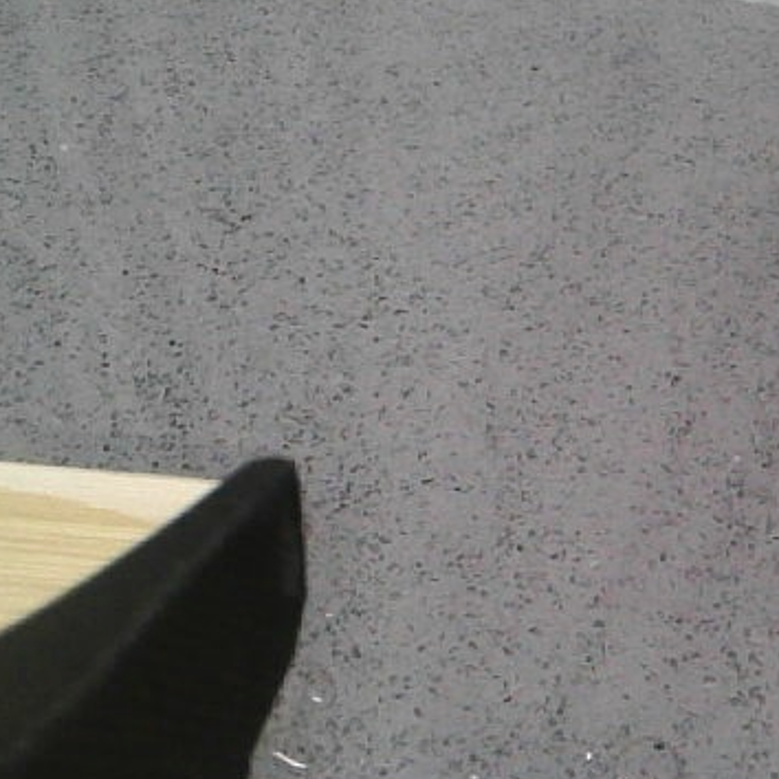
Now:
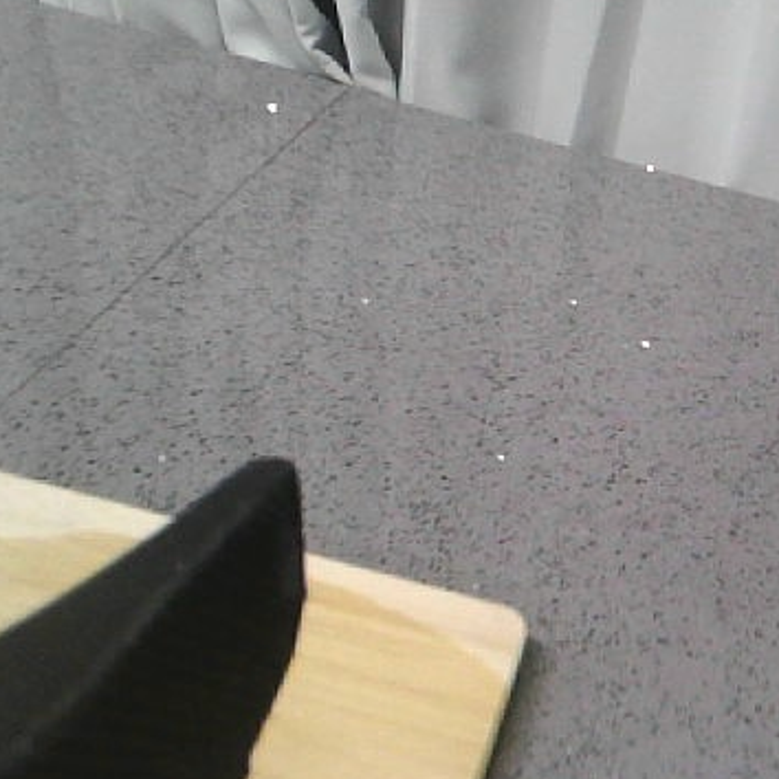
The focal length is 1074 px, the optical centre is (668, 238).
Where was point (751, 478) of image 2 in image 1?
[523, 290]
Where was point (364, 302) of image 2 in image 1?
[62, 149]
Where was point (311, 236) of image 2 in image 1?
out of view
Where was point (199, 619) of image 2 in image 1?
on the gripper
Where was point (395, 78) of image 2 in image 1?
out of view
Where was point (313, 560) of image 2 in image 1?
[10, 467]
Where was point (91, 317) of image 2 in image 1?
out of view
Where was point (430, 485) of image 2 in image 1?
[156, 353]
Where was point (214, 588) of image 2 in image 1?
on the gripper
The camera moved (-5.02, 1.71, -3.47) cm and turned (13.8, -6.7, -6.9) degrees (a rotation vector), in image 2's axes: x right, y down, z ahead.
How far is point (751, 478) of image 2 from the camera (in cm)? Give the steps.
Match in image 1: (523, 290)
Lens distortion: small
Corrected for the turn = (523, 290) rotated by (-13.8, 6.7, 6.9) degrees = (625, 544)
Shift in x = 625 − 751 = -126 px
Pixels from centre = 625 − 668 = -43 px
Depth = (focal length × move right − pixels from centre × move ahead) ÷ shift = (1074 × (-5.02) − (-43) × (-3.47)) ÷ (-126) = (-5391.48 − 149.21) ÷ (-126) = -5540.69 ÷ (-126) = 44.0 cm
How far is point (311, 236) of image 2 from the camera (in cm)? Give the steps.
Match in image 1: out of view, so can't triangulate
Depth by eye ≈ 51.7 cm
